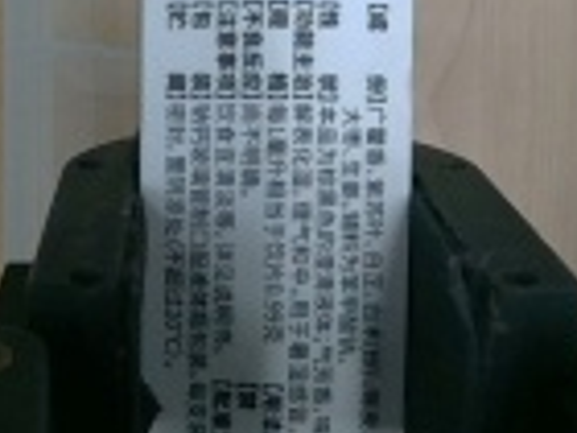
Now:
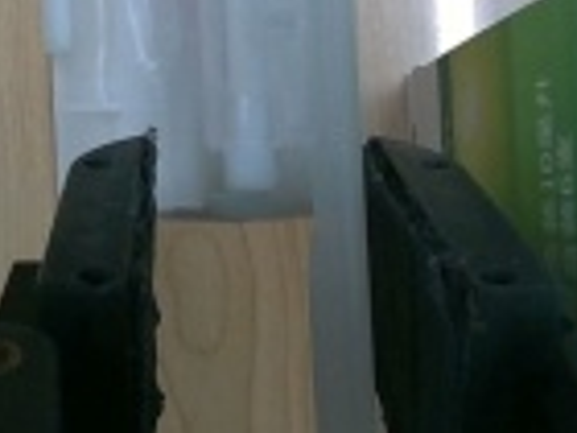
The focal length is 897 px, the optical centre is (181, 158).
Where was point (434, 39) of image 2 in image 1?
out of view
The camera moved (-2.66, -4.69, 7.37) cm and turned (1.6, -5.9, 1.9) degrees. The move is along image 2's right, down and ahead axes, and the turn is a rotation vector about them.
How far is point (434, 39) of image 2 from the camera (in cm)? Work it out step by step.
In image 1: out of view, so can't triangulate
Estimated depth ≈ 17.4 cm
